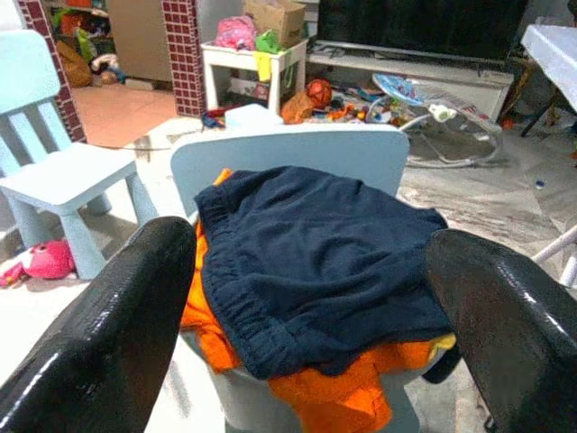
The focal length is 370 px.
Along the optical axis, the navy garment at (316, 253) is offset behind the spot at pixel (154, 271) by twenty-eight centimetres.
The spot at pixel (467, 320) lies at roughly eight centimetres from the camera.
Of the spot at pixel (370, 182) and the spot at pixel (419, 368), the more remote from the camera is the spot at pixel (370, 182).
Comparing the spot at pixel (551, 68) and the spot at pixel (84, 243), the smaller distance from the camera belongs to the spot at pixel (551, 68).
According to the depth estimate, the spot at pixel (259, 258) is thirty-six centimetres from the camera.
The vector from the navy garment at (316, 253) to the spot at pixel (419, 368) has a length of fourteen centimetres.
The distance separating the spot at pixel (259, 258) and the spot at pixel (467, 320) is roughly twenty-nine centimetres.
